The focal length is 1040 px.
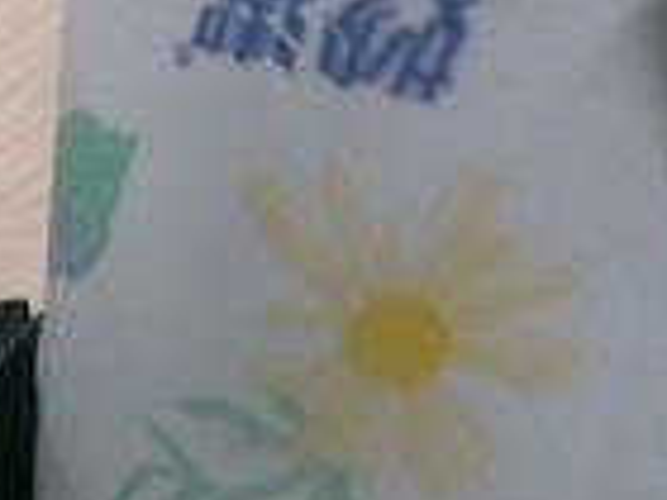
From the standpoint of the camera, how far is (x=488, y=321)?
0.206 ft

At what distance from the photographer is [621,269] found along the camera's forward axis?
0.203ft

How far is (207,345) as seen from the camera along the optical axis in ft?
0.22

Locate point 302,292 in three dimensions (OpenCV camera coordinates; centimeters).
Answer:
(-0.2, 0.3, 6.4)

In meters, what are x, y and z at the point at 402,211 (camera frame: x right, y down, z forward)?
(0.004, -0.002, 0.061)

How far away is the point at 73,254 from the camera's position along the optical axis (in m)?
0.07

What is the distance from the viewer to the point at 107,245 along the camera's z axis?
6.9 centimetres

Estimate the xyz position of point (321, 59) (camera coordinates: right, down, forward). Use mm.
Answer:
(-1, -11, 59)

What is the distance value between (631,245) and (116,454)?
3.8 centimetres

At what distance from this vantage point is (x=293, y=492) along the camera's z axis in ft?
0.22

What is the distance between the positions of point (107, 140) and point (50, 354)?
20mm

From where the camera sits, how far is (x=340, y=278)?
63 mm

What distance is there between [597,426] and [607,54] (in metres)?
0.02

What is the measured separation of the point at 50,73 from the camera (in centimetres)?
37.5

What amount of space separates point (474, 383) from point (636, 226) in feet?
0.04

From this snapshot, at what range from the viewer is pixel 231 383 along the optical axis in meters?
0.07
